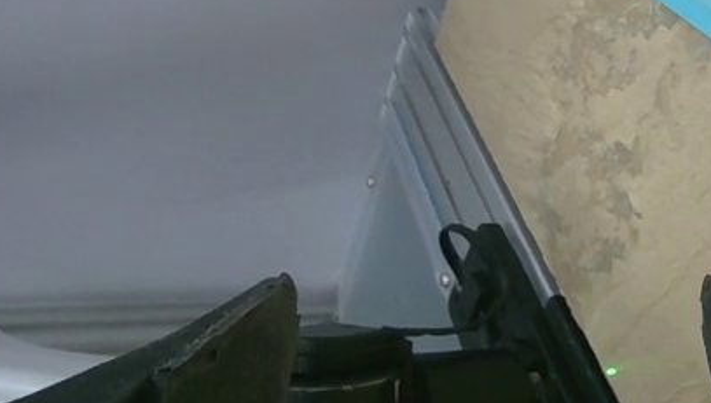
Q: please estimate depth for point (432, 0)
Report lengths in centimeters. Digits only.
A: 53.5
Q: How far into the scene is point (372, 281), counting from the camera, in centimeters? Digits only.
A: 61.6
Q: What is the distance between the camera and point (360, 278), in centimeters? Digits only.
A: 64.9
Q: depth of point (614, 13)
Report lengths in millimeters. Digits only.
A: 310
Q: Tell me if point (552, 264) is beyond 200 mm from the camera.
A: yes
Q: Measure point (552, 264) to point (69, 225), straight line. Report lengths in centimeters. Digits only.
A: 39.8
